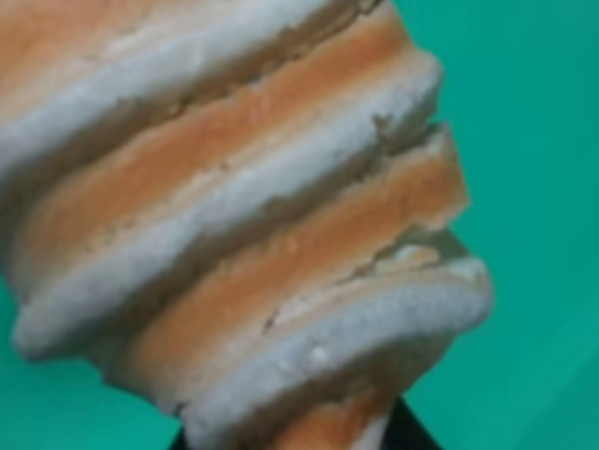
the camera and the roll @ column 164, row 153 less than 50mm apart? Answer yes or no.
No.
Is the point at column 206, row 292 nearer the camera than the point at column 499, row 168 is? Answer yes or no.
Yes.
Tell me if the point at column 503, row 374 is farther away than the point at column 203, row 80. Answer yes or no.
Yes.
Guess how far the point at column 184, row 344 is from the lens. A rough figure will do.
Approx. 90mm.
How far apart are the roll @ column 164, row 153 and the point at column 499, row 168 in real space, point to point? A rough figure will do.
Approx. 289mm.
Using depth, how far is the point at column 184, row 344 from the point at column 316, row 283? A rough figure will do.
Approx. 16mm.
